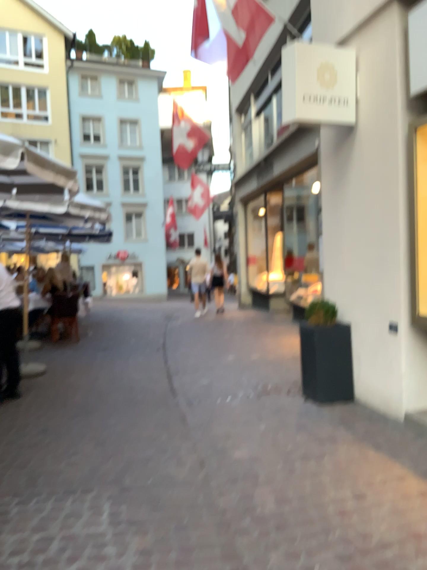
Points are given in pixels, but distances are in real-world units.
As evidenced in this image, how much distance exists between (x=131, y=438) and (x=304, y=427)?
1320mm

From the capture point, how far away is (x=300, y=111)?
3844 mm

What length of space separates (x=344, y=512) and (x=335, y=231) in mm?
2690

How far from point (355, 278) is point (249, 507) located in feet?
7.63

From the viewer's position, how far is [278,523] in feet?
7.96

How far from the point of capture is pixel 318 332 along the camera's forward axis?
14.1 feet

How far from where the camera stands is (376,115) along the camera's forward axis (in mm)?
3746

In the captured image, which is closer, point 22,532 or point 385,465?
point 22,532

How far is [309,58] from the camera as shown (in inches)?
150

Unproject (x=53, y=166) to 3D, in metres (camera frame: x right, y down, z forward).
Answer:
(-1.01, -0.71, 3.03)

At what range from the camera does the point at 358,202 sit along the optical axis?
4109 mm

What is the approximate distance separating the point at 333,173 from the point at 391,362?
6.04 feet

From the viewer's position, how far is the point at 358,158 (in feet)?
13.3

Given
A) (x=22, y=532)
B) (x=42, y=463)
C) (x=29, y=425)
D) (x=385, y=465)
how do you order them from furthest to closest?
(x=29, y=425), (x=42, y=463), (x=385, y=465), (x=22, y=532)

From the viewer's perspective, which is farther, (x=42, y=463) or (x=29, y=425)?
(x=29, y=425)

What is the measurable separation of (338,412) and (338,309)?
1069mm

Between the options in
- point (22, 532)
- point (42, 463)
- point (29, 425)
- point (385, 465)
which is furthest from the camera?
point (29, 425)

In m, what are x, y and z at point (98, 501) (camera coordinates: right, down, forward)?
(-0.64, 1.24, 2.68)

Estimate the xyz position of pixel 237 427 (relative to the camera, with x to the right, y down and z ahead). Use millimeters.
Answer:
(200, 1166, 3764)

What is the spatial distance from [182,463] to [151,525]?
2.40ft

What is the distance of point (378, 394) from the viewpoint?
394 centimetres

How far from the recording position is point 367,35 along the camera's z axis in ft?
12.8
